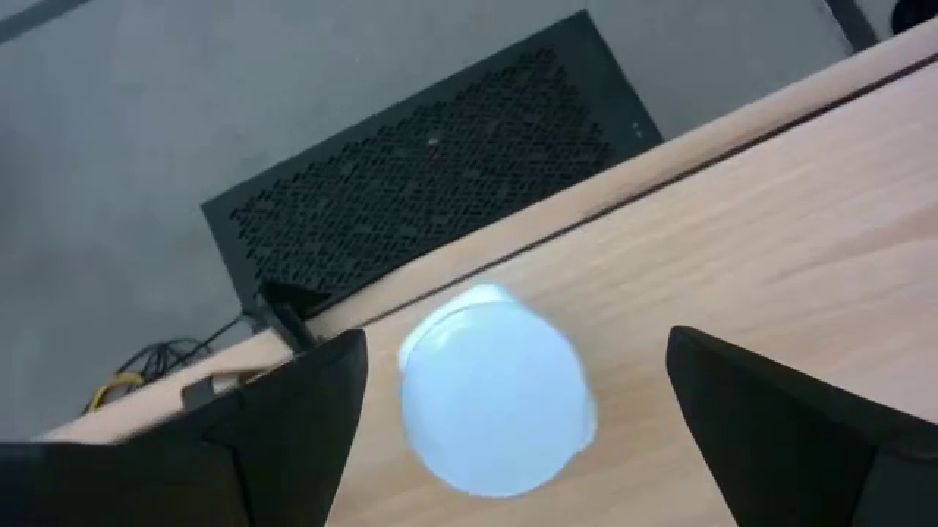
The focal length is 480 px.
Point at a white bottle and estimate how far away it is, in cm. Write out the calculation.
Location: (496, 397)
Opposite edges: (415, 450), (567, 341)
Size in the image = √((567 - 415)² + (450 - 341)²) = 187 px
True size ≈ 4.4 cm
Distance from the camera = focal length · true size / size in the image = 480 · 4.4 / 187 = 11.3 cm
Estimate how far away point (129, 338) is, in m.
1.175
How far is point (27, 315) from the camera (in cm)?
121.4
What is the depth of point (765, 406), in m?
0.075
